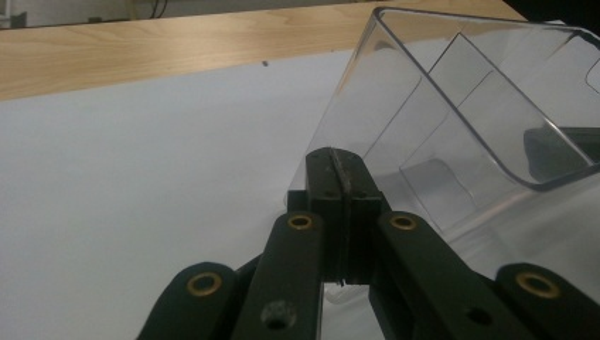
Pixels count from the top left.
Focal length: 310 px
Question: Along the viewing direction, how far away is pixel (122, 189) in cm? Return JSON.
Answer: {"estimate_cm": 16.2}

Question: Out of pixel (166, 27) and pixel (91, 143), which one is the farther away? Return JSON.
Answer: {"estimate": "pixel (166, 27)"}

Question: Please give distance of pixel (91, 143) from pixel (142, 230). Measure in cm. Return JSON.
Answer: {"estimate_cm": 6.3}

